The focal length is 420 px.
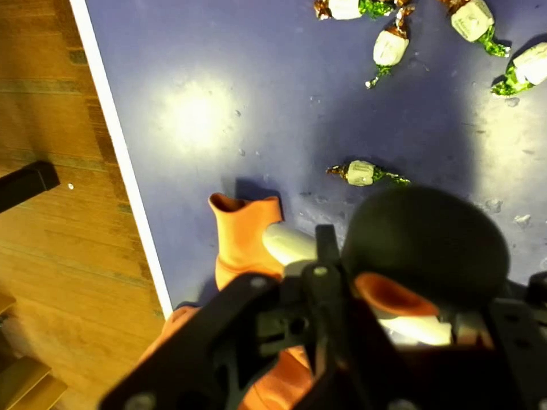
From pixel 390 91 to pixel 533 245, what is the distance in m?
0.165

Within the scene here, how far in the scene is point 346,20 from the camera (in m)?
0.311

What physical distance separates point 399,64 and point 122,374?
9.601 feet

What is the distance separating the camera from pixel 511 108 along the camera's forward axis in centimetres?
28.4

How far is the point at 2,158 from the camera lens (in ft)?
7.227

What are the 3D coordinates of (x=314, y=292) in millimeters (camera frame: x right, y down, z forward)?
(11, 24, 114)

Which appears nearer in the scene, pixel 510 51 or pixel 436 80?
pixel 510 51

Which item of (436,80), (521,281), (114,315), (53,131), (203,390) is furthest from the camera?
(114,315)

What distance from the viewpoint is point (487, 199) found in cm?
32.0

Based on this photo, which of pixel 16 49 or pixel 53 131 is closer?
pixel 16 49

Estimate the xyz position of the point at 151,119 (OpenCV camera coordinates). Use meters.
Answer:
(-0.129, -0.091, 0.454)

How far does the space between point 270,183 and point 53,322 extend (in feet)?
9.666

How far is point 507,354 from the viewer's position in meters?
0.081

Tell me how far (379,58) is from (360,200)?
0.126 m

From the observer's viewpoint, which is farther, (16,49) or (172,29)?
(16,49)

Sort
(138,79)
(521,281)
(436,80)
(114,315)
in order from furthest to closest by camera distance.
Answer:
(114,315)
(138,79)
(521,281)
(436,80)

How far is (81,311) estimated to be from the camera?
2.605 m

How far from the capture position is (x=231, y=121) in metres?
0.404

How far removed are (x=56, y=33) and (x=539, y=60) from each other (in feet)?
5.889

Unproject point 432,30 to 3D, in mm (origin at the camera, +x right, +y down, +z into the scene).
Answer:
(111, -122, 287)

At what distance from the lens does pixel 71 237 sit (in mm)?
2254

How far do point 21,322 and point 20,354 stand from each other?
1.692 feet

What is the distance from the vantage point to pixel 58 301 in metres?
2.684
